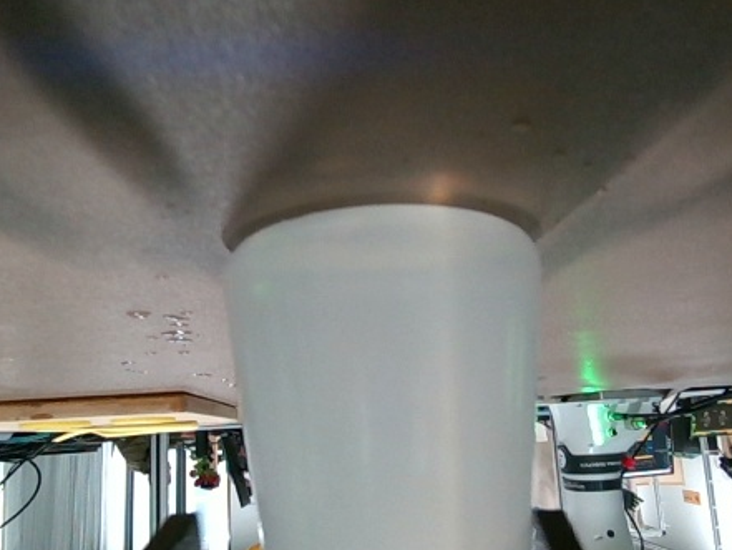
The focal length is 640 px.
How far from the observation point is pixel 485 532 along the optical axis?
0.123 m

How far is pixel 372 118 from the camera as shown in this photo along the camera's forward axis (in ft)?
0.284

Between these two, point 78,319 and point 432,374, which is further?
point 78,319

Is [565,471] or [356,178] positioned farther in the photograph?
[565,471]

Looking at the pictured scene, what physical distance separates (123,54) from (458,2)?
0.036 m

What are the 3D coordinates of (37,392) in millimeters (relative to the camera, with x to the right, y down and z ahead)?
(-238, 86, 479)

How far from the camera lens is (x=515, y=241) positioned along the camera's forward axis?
0.429 feet

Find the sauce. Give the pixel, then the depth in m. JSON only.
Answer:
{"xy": [384, 422], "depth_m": 0.118}

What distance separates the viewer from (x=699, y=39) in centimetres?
7.0

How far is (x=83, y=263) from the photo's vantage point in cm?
15.0

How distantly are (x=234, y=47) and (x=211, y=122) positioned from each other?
0.70 inches

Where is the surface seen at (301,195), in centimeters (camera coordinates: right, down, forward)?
(-1.1, -1.4, 11.4)

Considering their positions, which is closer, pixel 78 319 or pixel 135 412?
pixel 78 319

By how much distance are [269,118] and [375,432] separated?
61 mm

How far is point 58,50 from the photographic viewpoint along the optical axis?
6.9 centimetres

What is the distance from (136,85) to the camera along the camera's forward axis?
0.076m

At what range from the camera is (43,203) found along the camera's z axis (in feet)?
0.366

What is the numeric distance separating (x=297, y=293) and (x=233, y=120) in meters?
0.044
